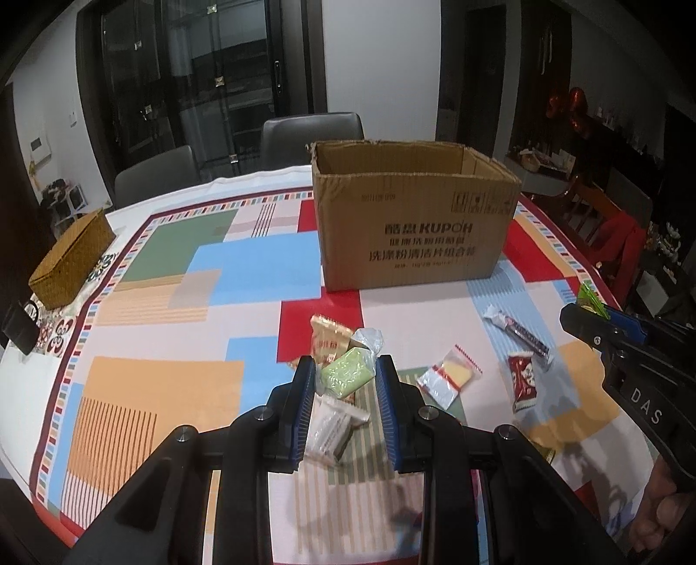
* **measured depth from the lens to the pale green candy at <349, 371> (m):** 0.119
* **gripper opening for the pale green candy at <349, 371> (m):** 0.022
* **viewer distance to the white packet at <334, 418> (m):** 0.203
